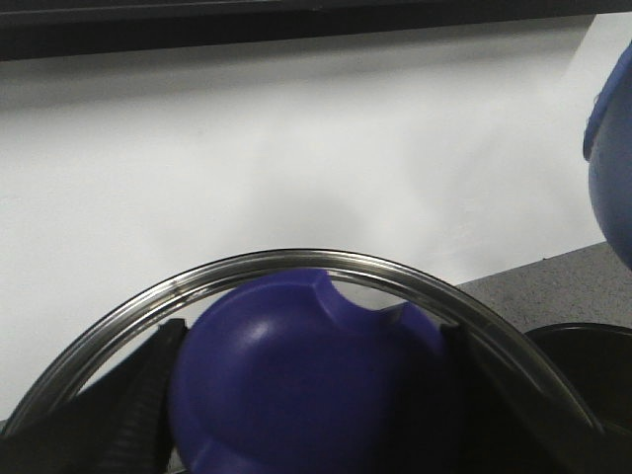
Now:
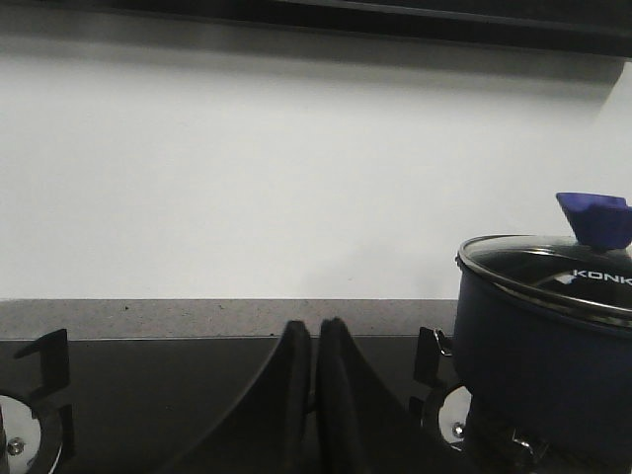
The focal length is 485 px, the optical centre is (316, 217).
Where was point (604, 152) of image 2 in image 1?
[572, 109]
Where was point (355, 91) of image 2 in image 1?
[273, 96]
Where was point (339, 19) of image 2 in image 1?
[246, 26]
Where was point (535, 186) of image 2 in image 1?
[498, 163]
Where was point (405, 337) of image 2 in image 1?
hidden
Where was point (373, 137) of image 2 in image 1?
[306, 151]
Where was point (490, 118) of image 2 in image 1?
[450, 97]
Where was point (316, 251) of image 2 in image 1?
hidden
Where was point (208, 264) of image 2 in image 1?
hidden
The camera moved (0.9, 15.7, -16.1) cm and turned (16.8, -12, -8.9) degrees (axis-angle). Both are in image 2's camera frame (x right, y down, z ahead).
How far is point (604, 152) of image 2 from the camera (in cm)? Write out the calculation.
In image 1: (572, 109)
Lens distortion: small
Corrected for the turn = (572, 109) rotated by (-16.8, 12, 8.9) degrees = (721, 303)
Disparity in y = 303 - 152 = 151 px
Pixels from centre = 303 - 217 = 86 px
Depth = (focal length · move down - pixels from centre · move ahead) / disparity = (485 · 15.7 - 86 · (-16.1)) / 151 = (7614.5 - (-1384.6)) / 151 = 8999.1 / 151 = 59.6 cm
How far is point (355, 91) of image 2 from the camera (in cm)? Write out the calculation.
In image 1: (273, 96)
Lens distortion: small
Corrected for the turn = (273, 96) rotated by (-16.8, 12, 8.9) degrees = (383, 243)
Disparity in y = 243 - 91 = 152 px
Pixels from centre = 243 - 217 = 26 px
Depth = (focal length · move down - pixels from centre · move ahead) / disparity = (485 · 15.7 - 26 · (-16.1)) / 152 = (7614.5 - (-418.6)) / 152 = 8033.1 / 152 = 52.8 cm
